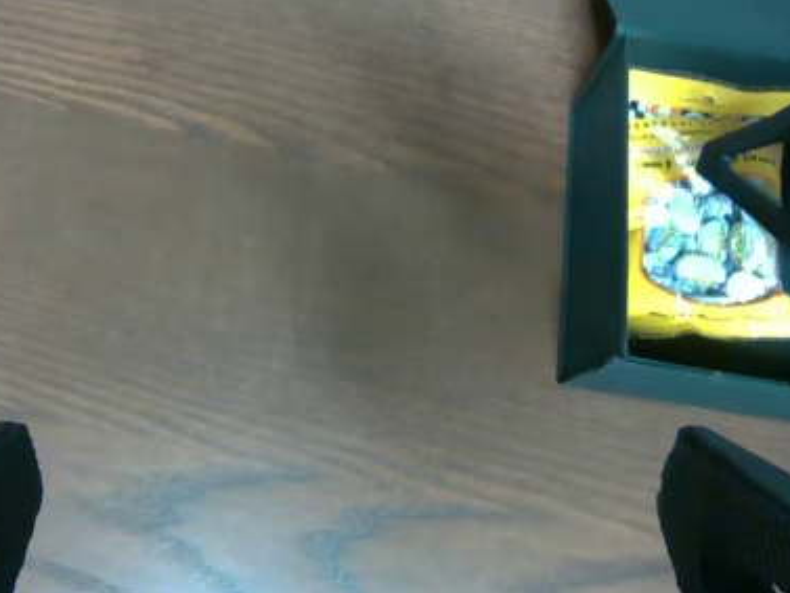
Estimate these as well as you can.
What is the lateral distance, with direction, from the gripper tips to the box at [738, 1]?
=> 0.242 m right.
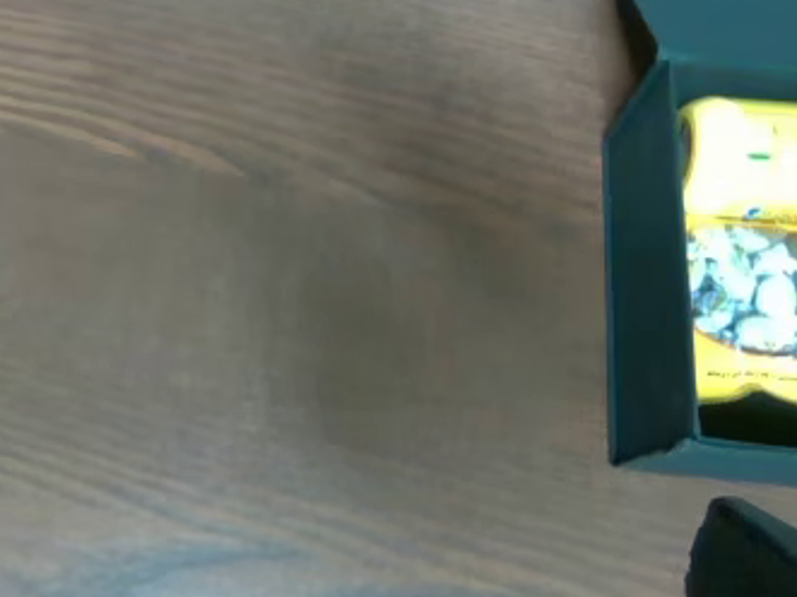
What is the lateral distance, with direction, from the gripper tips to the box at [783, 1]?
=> 0.248 m right.
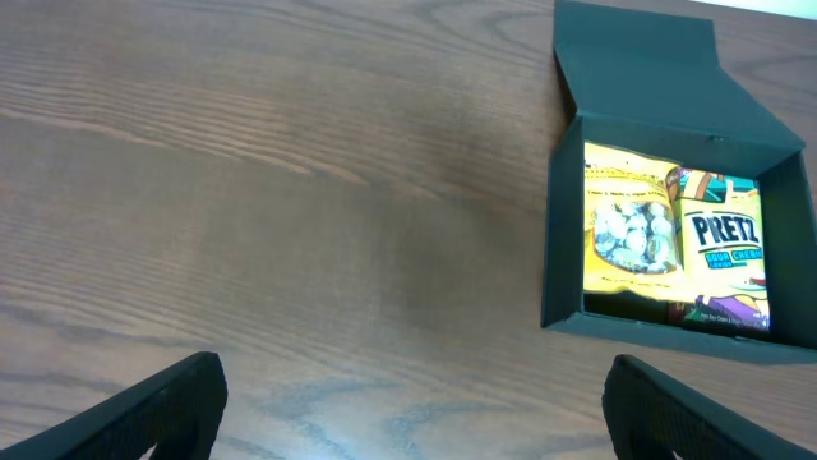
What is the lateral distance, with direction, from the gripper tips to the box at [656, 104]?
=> 0.238 m right.
